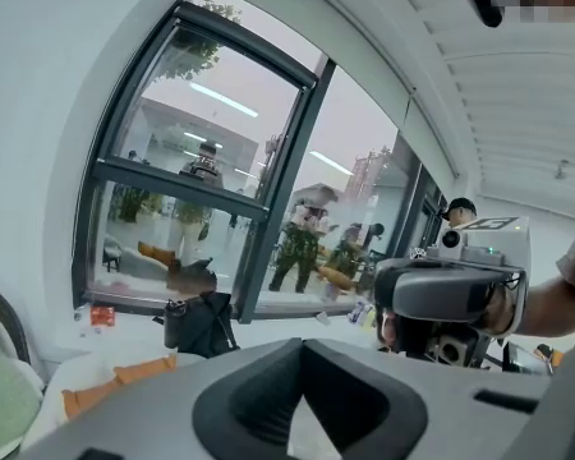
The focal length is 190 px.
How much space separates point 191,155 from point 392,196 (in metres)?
1.740

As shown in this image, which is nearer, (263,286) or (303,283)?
(263,286)

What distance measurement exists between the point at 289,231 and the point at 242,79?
36.00 inches

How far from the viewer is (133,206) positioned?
0.822 meters

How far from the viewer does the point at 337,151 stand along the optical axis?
1272 millimetres

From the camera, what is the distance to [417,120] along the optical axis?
1.515 metres

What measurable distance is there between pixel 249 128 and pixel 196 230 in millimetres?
613

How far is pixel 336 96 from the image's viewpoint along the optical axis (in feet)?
3.760

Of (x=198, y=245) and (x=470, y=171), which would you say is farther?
(x=470, y=171)

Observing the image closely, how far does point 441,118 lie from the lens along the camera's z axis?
1543 millimetres

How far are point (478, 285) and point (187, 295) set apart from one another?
4.042 ft

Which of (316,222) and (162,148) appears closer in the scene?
(162,148)

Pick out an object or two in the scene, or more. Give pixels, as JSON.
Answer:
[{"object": "orange cushions", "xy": [118, 377]}]

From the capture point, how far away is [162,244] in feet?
3.062

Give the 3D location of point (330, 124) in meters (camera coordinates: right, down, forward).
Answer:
(0.271, -0.699, 1.181)

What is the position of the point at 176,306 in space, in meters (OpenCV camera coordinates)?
(-0.473, 0.313, 0.727)

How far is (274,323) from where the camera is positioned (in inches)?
47.62

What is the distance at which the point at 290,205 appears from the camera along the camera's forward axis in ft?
3.911
